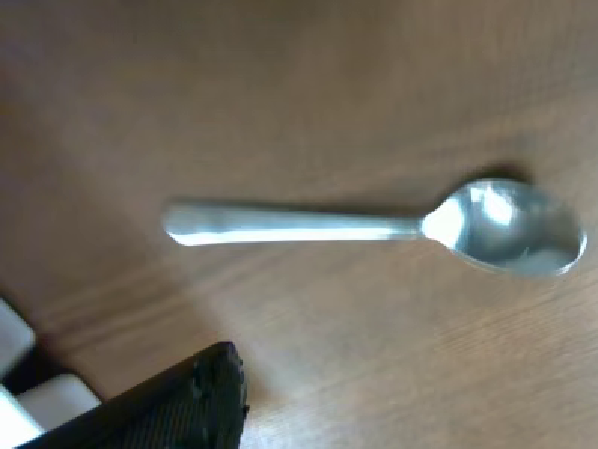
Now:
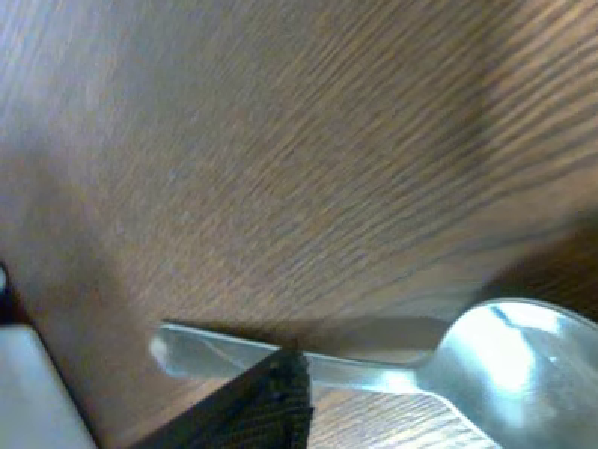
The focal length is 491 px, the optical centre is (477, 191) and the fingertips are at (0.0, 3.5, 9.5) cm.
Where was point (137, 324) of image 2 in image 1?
[118, 208]
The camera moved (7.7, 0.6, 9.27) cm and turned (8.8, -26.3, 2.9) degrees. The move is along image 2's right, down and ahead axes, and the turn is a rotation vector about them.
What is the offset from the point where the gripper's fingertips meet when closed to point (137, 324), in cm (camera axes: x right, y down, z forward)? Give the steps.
Match in image 1: (118, 208)
Lens distortion: small
Without the rotation = (118, 208) rotated by (-8.8, 26.3, -2.9) degrees = (391, 286)
Parallax in x = 391 - 137 = 254 px
Pixels from centre = 391 - 477 = -86 px
Depth = (focal length * move right - pixels from centre * move ahead) / parallax = (491 * 7.7 - (-86) * 9.27) / 254 = (3780.7 - (-797.22)) / 254 = 4577.92 / 254 = 18.0 cm
Right of the camera ~ -12.6 cm
Down from the camera ~ 5.0 cm
From the fingertips = (right, down, depth) - fingertips = (-12.6, 5.0, 18.0) - (0.0, 3.5, 9.5) = (-12.6, 1.5, 8.5) cm
Between the fingers? no
